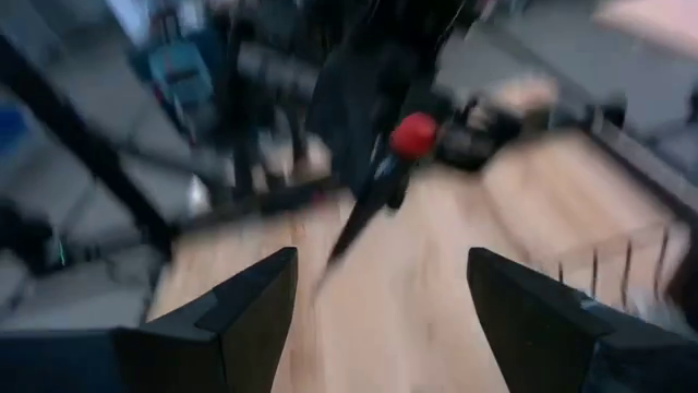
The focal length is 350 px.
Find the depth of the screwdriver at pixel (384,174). ~16.2 centimeters
